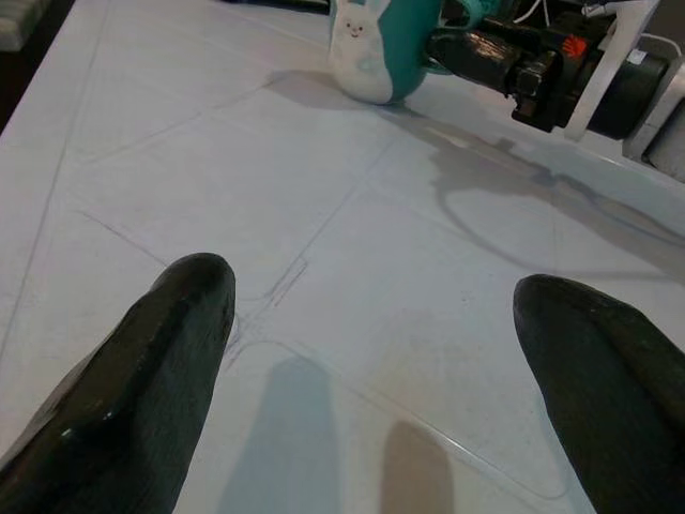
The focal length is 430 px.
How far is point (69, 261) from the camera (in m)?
0.14
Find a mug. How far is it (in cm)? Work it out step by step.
Pixel: (375, 54)
Endpoints: (329, 51), (423, 51)
Size in the image = 423 - 329 = 94 px
Real size ≈ 6.4 cm
Distance = focal length * real size / size in the image = 430 * 6.4 / 94 = 29.3 cm
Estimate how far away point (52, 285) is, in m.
0.13
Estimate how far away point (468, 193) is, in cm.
23.9
